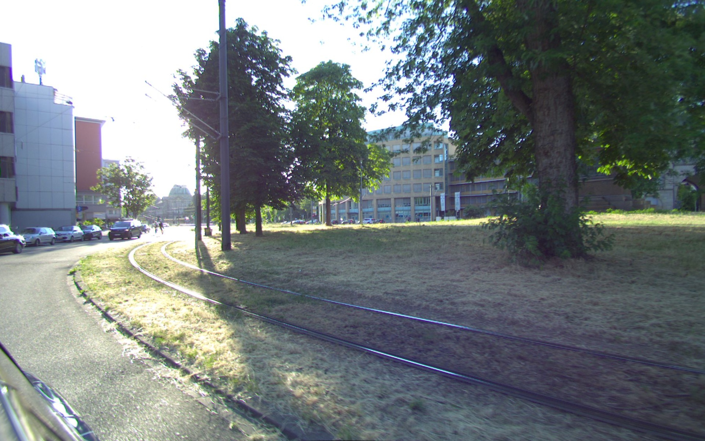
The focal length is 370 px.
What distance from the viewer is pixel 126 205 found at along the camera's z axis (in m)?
65.0

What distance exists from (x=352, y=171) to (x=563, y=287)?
26.1m

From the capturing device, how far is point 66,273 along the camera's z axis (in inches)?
475

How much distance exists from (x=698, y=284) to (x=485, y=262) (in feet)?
12.2

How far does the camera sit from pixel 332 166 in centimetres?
3079

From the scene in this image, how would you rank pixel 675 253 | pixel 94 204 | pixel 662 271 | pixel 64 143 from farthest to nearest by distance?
pixel 94 204, pixel 64 143, pixel 675 253, pixel 662 271

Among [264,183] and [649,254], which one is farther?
[264,183]

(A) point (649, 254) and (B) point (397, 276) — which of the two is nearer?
(B) point (397, 276)

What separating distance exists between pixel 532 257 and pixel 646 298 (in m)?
2.78

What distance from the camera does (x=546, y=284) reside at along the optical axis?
260 inches

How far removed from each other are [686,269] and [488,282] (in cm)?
362

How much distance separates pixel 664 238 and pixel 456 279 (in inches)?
355

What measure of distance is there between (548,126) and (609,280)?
332cm

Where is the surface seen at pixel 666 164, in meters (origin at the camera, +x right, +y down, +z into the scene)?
(6.65, -1.11, 7.62)

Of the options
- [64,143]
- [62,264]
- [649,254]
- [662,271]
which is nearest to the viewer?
[662,271]

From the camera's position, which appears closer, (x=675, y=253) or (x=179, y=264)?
(x=675, y=253)

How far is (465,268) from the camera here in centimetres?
822

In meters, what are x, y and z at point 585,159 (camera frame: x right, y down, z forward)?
(4.86, -1.19, 7.45)

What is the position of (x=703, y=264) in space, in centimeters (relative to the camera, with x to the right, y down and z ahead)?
(670, 83, 689)

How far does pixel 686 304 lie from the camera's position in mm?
4977

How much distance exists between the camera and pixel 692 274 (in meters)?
6.31

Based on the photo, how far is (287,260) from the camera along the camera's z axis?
11.9 m

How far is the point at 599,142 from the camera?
362 inches
